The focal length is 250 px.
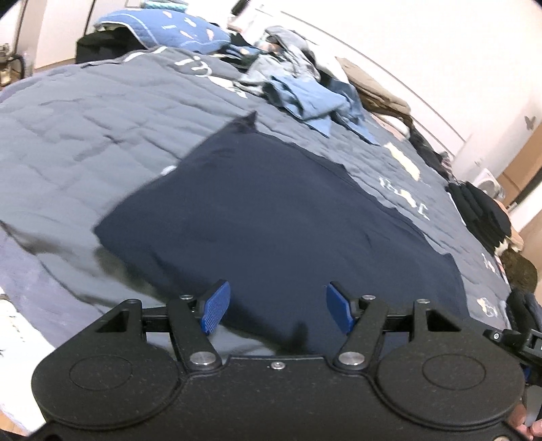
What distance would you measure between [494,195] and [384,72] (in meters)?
1.297

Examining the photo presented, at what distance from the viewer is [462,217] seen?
881 mm

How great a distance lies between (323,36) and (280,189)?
166.3cm

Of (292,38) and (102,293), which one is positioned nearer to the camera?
(102,293)

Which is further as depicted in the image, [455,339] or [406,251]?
[406,251]

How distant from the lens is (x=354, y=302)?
0.101m

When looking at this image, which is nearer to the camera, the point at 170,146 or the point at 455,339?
the point at 455,339

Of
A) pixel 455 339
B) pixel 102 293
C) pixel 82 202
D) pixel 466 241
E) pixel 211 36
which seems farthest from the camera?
pixel 211 36

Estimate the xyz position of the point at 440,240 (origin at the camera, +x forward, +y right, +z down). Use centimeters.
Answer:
(55.4, 41.4, 4.0)

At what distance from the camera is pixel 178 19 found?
65.5 centimetres

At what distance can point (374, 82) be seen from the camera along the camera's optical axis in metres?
1.294

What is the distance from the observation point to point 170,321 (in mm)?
78

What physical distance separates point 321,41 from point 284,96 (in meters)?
1.322

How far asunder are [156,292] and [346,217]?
0.907 ft

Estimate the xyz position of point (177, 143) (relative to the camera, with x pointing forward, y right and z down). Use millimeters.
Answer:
(300, -130, -105)

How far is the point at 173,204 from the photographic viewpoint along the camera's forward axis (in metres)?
0.199

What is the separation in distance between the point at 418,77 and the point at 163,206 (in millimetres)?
1922

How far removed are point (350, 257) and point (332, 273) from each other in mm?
49

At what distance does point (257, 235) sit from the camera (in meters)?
0.243

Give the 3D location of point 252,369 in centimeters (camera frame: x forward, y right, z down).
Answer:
(5.8, -0.7, 3.7)

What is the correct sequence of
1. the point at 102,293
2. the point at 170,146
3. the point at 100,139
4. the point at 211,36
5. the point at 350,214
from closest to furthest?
the point at 102,293, the point at 100,139, the point at 170,146, the point at 350,214, the point at 211,36

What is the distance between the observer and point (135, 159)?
247 millimetres

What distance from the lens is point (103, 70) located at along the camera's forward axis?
32.7 cm
